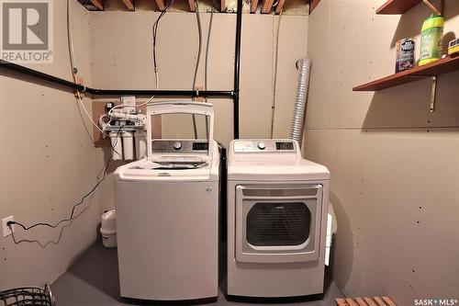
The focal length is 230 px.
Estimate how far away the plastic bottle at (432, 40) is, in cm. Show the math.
Endpoints: (433, 14), (428, 63)
Physical size: about 18.4 cm
Size in pixels = sqrt((433 - 428)^2 + (63 - 14)^2) = 49 px
Distance = focal length * physical size / size in pixels = 230 * 18.4 / 49 = 86.4 cm
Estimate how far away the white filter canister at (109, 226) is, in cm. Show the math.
Endpoints: (107, 210), (108, 247)
Physical size: about 35.9 cm
Size in pixels = sqrt((108 - 107)^2 + (247 - 210)^2) = 37 px
Distance = focal length * physical size / size in pixels = 230 * 35.9 / 37 = 223.2 cm
